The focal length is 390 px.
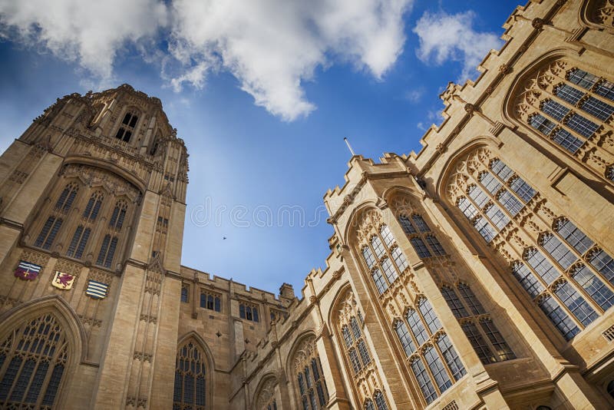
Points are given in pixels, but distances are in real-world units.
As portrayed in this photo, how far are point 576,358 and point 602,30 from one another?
37.0 ft

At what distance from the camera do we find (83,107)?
3750 centimetres

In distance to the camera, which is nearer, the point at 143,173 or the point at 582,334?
the point at 582,334

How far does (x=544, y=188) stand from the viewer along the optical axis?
43.9 feet

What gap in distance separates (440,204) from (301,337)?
10.5 m

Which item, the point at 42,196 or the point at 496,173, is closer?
the point at 496,173

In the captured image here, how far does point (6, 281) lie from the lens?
21.8 metres

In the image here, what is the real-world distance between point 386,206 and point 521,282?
6.26 metres

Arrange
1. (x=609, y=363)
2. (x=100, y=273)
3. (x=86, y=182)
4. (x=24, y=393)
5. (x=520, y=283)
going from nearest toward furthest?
(x=609, y=363), (x=520, y=283), (x=24, y=393), (x=100, y=273), (x=86, y=182)

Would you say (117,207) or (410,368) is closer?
(410,368)

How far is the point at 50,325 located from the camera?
21.8 m

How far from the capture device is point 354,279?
18078 millimetres

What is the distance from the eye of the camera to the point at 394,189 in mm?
18828

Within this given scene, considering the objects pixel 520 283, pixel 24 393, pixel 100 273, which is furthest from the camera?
pixel 100 273

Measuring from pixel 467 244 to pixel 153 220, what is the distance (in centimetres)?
2468

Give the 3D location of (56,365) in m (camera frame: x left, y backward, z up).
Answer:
(13.35, -20.61, -8.57)

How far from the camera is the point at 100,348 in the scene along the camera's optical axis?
22125 mm

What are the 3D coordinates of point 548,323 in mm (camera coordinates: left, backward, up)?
(-7639, -12242, -3753)

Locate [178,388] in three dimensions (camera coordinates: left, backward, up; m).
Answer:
(8.34, -25.09, -11.87)

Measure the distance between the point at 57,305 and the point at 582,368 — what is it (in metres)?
25.0

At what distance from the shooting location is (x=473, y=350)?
1173 cm

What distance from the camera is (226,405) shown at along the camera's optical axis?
25.9 metres

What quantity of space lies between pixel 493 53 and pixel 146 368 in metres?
24.1
